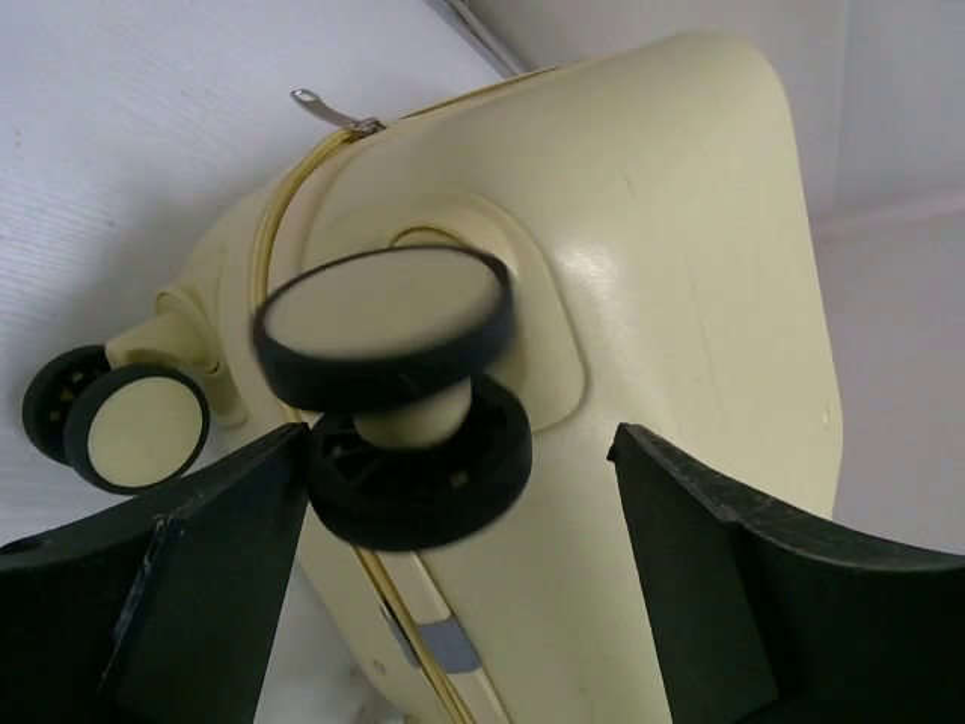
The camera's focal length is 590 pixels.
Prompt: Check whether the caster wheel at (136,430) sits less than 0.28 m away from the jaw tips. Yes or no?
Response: yes

